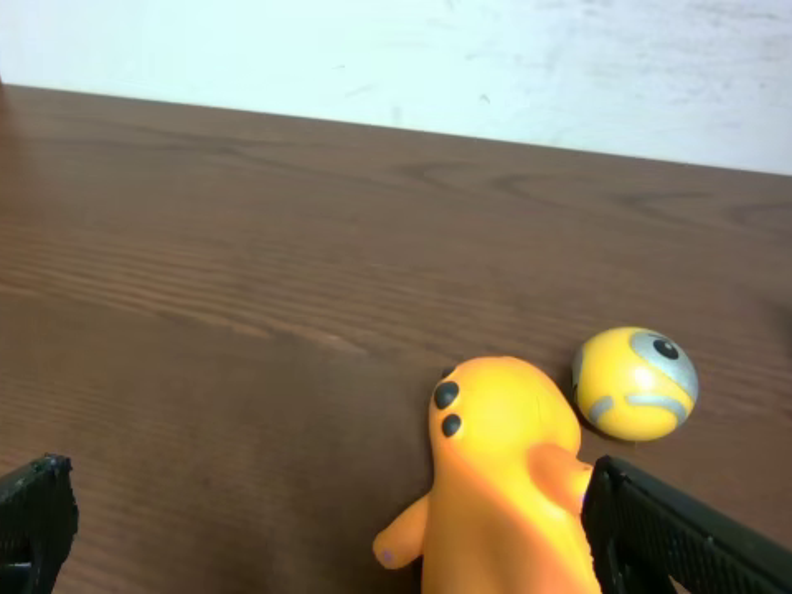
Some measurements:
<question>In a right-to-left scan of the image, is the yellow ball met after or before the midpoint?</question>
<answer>before</answer>
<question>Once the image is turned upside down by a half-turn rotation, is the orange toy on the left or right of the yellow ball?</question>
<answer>right</answer>
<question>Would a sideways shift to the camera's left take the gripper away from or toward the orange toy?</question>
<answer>away from</answer>
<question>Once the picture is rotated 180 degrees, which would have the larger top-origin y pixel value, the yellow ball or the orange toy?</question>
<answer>the yellow ball</answer>
